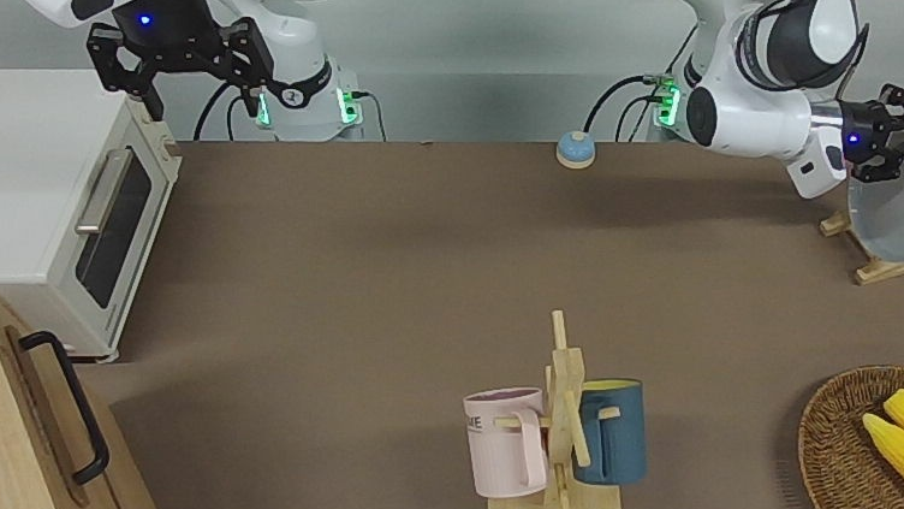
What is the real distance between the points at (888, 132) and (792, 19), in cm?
28.4
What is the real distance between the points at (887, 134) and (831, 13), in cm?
26.4
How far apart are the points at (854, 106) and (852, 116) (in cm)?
1.9
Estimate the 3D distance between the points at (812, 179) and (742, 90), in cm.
15.0
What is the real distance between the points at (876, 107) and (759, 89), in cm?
18.4
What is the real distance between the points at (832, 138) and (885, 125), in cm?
10.7
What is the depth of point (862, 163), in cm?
99.3
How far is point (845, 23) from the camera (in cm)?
78.7
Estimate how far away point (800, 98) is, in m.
0.901
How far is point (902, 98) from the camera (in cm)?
95.1
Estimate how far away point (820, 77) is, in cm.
80.3
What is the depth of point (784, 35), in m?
0.791
